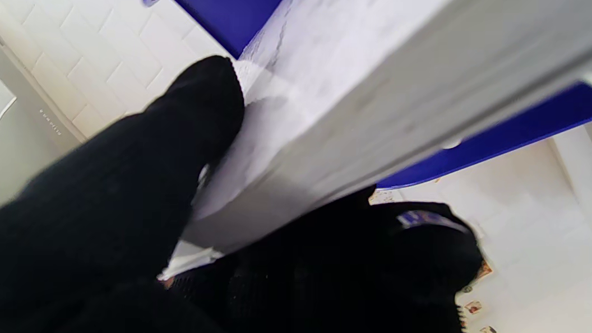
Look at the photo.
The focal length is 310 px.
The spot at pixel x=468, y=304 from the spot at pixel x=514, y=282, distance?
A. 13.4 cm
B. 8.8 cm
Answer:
B
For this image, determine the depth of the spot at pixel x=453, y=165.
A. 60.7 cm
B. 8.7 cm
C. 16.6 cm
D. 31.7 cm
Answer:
C
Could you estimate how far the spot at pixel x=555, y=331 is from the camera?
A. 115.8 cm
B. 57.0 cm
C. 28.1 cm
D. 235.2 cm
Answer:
B
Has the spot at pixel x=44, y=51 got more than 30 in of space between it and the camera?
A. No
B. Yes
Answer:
A
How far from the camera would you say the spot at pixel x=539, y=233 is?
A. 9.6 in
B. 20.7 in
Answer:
B
